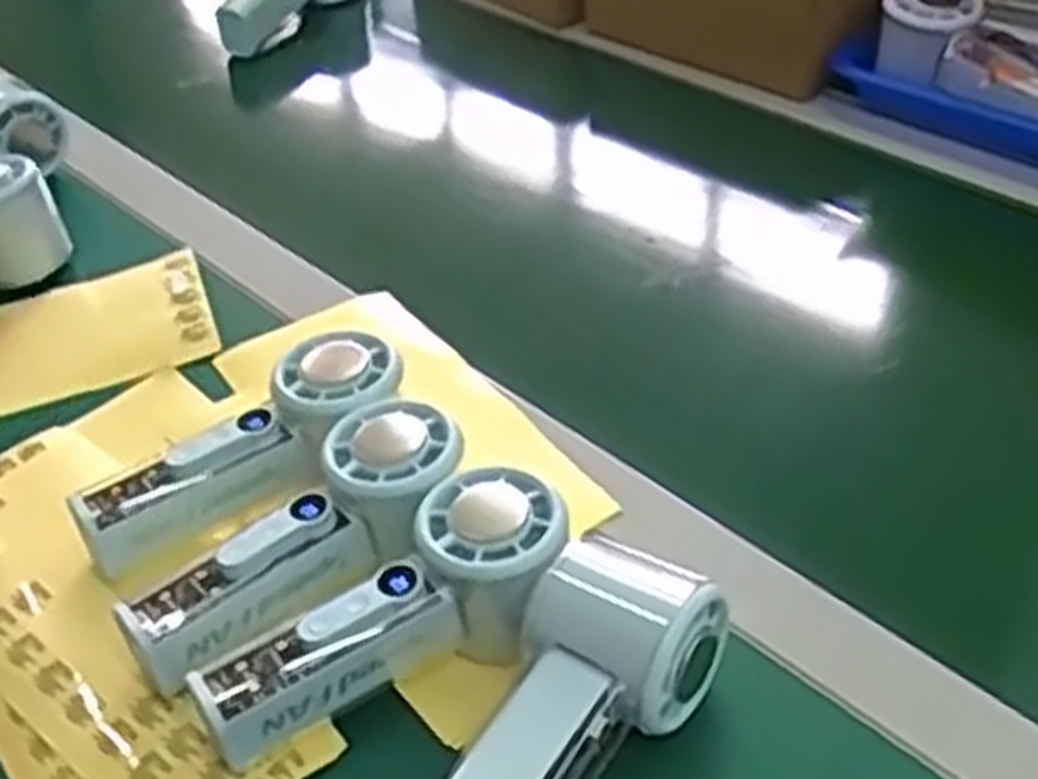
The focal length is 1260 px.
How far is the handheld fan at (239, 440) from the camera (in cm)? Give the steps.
Edge pixels: (91, 557), (395, 349)
Real span ≈ 15.9 cm
Apparent span = √((395 - 91)² + (557 - 349)²) = 368 px
Distance from the camera = focal length · real span / apparent span = 1260 · 15.9 / 368 = 54.4 cm
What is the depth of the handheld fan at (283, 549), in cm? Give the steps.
Edge pixels: (142, 671), (453, 430)
Real span ≈ 15.7 cm
Apparent span = √((453 - 142)² + (671 - 430)²) = 393 px
Distance from the camera = focal length · real span / apparent span = 1260 · 15.7 / 393 = 50.3 cm
